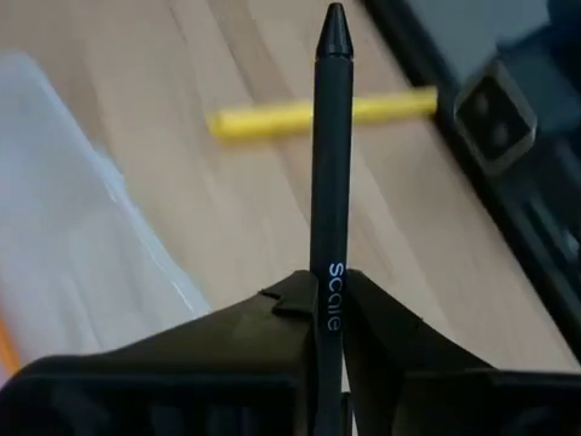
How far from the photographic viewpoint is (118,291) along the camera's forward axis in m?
0.211

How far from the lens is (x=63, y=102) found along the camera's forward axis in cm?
25.1

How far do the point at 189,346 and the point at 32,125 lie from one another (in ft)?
0.847

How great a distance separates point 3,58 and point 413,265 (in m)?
0.306

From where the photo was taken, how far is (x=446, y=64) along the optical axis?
24.9 centimetres

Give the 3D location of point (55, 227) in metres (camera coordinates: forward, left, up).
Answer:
(0.224, 0.139, -0.005)

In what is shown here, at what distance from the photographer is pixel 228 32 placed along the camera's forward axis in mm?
266

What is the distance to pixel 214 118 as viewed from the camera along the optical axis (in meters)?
0.245

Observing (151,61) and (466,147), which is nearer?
(466,147)

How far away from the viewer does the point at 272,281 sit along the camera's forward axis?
0.698 feet

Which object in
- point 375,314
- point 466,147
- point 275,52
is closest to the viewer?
point 375,314

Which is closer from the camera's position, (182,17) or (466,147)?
(466,147)

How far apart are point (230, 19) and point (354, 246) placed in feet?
0.583

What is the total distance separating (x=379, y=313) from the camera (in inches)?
3.11

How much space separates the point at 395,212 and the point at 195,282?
0.387 ft

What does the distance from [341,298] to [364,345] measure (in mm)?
17

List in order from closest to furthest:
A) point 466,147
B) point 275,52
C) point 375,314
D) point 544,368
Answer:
point 375,314 → point 544,368 → point 466,147 → point 275,52

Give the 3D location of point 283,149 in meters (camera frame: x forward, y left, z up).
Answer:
(0.238, 0.004, 0.041)

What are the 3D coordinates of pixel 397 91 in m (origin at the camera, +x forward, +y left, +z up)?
(0.250, -0.067, 0.080)

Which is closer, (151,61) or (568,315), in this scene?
(568,315)

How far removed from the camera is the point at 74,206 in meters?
0.227

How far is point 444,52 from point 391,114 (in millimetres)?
56

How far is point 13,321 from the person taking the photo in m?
0.206
